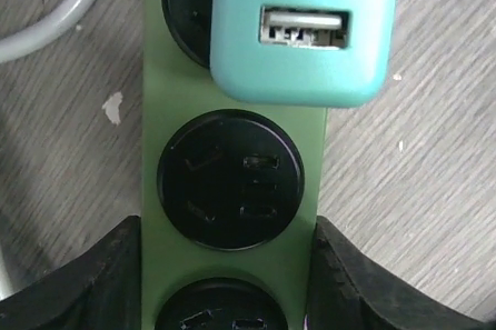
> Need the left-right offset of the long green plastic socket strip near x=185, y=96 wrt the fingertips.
Left 0.3 in.
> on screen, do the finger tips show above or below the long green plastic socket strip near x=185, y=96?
Below.
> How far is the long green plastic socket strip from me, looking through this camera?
About 4.5 in.
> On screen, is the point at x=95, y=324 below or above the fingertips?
Below.
